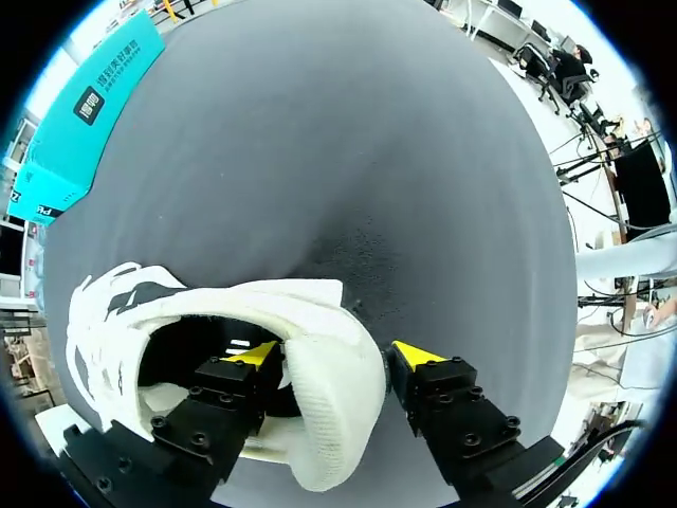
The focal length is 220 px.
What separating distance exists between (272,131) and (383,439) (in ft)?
0.950

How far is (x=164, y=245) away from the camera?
0.156 metres

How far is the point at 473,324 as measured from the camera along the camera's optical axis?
0.159 m

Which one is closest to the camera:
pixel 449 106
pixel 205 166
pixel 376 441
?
pixel 376 441

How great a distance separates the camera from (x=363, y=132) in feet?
0.572

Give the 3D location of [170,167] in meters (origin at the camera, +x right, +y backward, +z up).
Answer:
(-0.166, -0.164, 0.092)

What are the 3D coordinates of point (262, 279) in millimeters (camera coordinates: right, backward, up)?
(-54, -156, -15)

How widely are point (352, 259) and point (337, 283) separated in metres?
0.021

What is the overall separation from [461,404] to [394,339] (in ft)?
0.322

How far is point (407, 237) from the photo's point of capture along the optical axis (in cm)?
16.4

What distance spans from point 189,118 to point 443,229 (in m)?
0.285

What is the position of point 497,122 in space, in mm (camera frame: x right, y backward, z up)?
(206, -189, 175)

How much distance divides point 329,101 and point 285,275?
0.170 metres

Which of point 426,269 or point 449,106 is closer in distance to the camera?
point 426,269

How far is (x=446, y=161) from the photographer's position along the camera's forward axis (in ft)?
0.574

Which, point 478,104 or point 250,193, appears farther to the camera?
point 478,104

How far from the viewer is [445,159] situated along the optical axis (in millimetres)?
175

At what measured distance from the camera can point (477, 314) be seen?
0.160 m

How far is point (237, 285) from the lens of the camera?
0.508ft

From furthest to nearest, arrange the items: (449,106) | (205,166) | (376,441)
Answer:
1. (449,106)
2. (205,166)
3. (376,441)

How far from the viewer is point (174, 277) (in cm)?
15.2

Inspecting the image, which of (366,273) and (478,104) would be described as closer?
(366,273)
